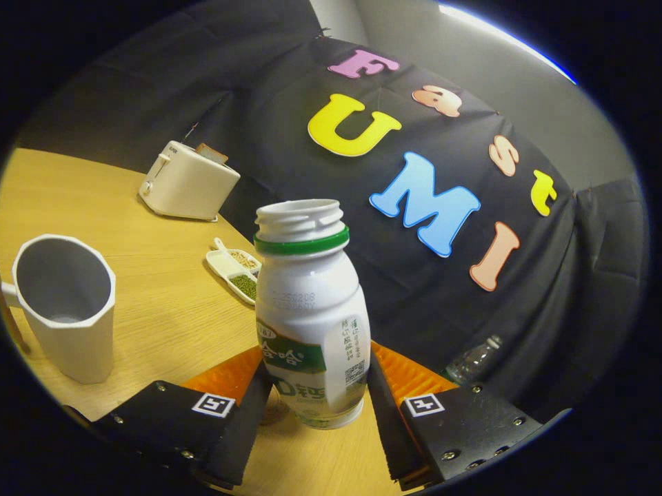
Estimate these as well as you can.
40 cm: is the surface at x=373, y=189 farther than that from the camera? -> Yes.
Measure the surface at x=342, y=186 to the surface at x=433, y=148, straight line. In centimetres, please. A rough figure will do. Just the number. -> 44
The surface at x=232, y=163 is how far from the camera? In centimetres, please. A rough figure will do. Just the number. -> 92
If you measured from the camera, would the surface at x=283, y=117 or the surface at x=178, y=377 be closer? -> surface at x=178, y=377
